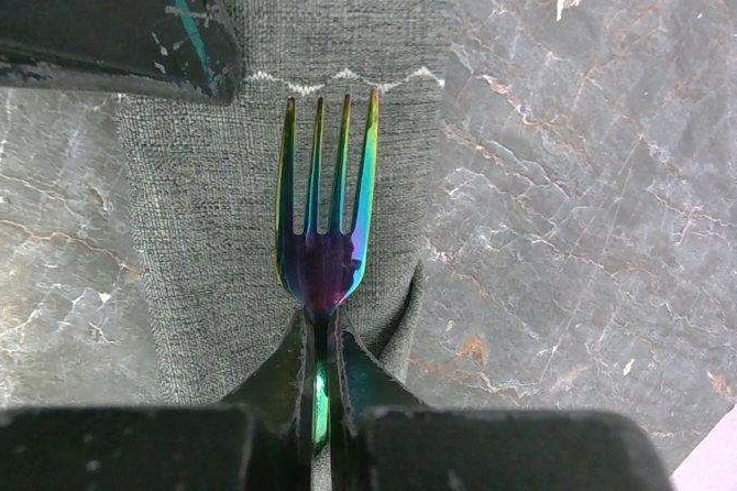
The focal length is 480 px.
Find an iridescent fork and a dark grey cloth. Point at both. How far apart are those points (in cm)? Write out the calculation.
Iridescent fork: at (319, 255), depth ≈ 12.0 cm
Dark grey cloth: at (326, 48), depth ≈ 11.7 cm
Gap in the image plane ≈ 5.1 cm
Depth gap = 12.0 − 11.7 = 0.3 cm
Total distance = √(gap in the image plane² + depth gap²) = √(5.1² + 0.3²) = 5.1 cm
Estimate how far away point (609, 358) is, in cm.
26.1
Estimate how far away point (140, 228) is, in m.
0.122
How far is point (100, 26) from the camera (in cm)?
7.8
